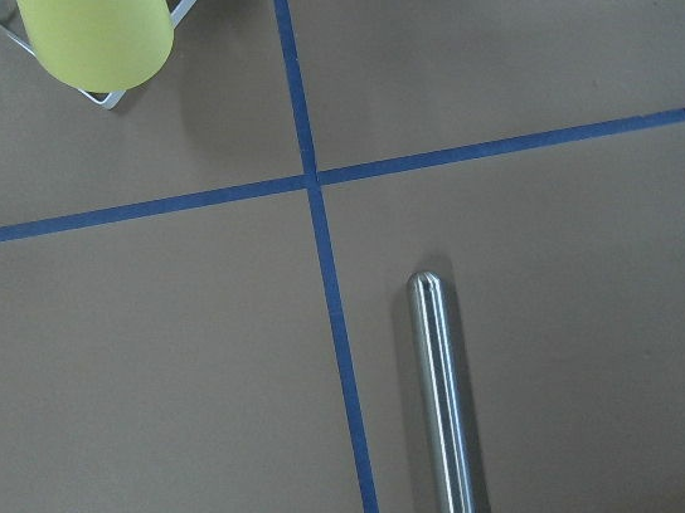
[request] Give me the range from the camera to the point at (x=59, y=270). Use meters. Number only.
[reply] 0.395
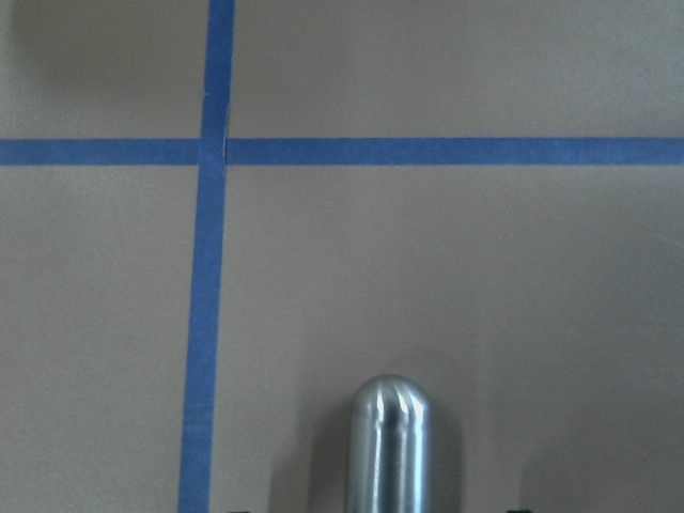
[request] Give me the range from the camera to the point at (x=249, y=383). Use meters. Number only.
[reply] 0.160
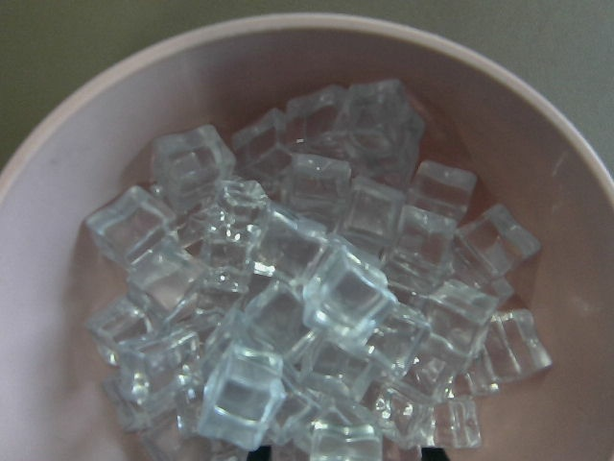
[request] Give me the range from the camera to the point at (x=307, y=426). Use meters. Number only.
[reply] 0.168
